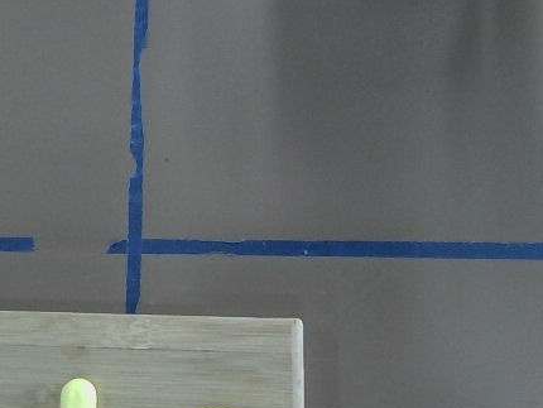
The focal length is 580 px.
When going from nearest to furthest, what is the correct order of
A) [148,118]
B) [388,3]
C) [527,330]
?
[527,330] < [388,3] < [148,118]

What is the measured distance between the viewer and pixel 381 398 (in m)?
0.35

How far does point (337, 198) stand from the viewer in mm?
365

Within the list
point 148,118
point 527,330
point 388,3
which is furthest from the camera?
point 148,118

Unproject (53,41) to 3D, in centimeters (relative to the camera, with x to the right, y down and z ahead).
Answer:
(-15.2, -11.4, 40.6)

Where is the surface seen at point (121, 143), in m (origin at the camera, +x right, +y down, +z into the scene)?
(-0.101, -0.041, 0.394)

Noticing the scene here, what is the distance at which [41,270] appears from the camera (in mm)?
401

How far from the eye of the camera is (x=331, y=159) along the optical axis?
36.7 centimetres

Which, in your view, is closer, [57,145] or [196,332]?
[196,332]

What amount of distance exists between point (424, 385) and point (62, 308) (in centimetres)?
23.9

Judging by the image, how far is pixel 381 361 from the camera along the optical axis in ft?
1.17

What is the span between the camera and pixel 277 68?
0.38 meters

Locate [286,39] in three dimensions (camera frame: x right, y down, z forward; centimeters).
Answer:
(0.9, -10.7, 37.5)

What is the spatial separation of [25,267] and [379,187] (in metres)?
0.24

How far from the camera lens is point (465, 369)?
1.139 feet

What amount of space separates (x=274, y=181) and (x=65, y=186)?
14.5 centimetres

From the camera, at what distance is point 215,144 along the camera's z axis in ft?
1.25

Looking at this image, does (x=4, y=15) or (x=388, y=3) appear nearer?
(x=388, y=3)

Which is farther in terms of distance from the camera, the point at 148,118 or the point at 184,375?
the point at 148,118

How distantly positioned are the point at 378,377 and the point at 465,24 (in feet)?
0.73

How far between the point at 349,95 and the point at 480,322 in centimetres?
15.9

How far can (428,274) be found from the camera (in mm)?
353

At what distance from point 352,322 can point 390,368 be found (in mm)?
35
